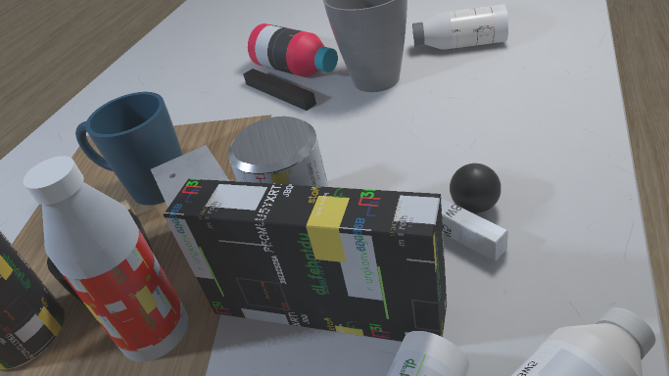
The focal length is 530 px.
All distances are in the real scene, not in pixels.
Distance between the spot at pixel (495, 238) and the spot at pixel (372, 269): 4.9 inches
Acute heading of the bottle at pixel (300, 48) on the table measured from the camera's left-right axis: 39 degrees
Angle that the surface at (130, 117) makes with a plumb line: 3 degrees
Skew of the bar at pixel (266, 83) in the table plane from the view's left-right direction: 45 degrees
